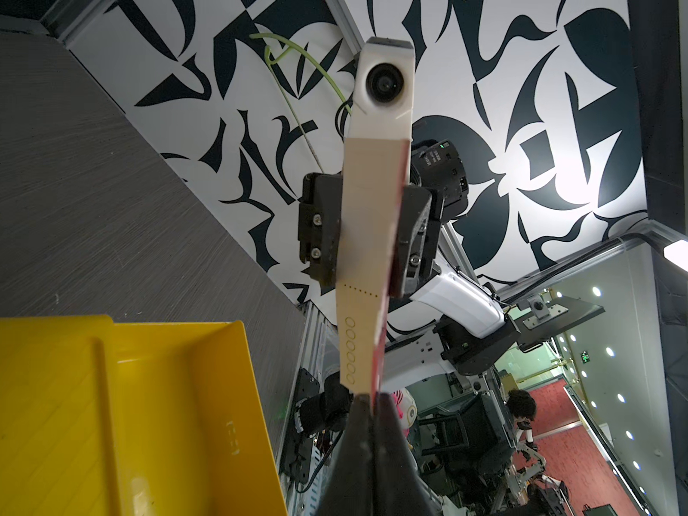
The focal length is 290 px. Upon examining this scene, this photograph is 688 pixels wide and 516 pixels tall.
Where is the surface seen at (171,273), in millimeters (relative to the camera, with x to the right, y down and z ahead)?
(-293, 23, 522)

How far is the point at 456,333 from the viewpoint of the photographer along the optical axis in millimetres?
462

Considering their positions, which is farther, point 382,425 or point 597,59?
point 597,59

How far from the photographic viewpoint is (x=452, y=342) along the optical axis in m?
0.46

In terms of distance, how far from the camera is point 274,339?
679 millimetres

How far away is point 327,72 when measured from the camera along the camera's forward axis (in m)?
0.58

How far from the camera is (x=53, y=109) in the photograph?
1.551 ft

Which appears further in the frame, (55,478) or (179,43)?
(179,43)

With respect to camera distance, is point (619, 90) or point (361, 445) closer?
point (361, 445)

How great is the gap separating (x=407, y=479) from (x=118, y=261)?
20.54 inches

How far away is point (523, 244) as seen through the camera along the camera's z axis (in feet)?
2.51

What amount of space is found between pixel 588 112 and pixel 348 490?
2.747ft

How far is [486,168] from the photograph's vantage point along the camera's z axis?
66.6 centimetres

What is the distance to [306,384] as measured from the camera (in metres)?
0.69

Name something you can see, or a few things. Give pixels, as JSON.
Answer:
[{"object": "cream card", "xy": [362, 267]}]

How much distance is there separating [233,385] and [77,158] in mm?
431

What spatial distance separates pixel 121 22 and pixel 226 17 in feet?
0.66

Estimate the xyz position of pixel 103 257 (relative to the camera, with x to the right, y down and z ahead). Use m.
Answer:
(-0.338, -0.001, 0.438)
